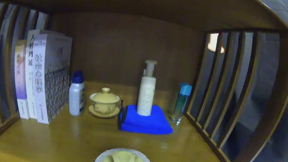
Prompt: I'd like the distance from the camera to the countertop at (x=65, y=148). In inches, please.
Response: 9

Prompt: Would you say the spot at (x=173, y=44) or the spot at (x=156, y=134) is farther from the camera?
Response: spot at (x=173, y=44)

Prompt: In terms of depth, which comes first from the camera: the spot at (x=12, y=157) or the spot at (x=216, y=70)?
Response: spot at (x=12, y=157)

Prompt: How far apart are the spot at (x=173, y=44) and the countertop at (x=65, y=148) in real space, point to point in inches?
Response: 18

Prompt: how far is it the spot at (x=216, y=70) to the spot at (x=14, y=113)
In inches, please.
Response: 22

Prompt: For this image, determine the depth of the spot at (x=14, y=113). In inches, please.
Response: 11

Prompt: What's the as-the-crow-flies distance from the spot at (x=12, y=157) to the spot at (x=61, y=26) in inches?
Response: 18

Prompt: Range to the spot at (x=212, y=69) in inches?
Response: 16

